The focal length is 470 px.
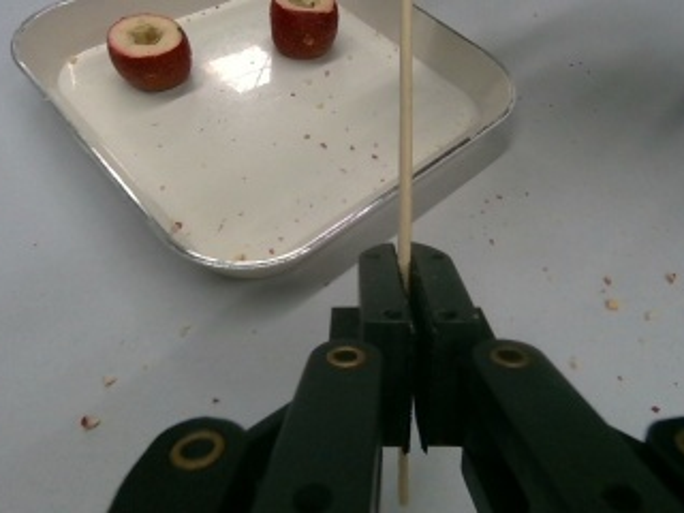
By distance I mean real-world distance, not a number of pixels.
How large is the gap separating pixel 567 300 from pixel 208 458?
0.133m

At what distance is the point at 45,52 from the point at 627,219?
0.762 feet

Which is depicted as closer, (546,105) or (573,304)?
(573,304)

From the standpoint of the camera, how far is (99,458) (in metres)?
0.115

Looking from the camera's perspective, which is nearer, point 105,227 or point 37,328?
point 37,328

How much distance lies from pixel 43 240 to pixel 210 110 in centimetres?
7.5

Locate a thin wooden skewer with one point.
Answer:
(405,127)

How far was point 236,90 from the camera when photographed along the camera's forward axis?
0.188m

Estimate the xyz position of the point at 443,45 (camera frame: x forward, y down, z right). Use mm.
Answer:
(203, -93, 45)

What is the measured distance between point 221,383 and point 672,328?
0.473 feet

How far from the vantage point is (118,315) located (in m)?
0.135

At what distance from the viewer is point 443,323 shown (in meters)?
0.074

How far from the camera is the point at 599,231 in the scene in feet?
0.557

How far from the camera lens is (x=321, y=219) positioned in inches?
6.20

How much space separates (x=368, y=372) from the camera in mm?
66

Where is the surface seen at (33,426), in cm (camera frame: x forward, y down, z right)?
(11.7, 4.3, -7.8)

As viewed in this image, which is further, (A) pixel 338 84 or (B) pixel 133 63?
(A) pixel 338 84

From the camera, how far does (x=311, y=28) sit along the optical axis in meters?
0.190
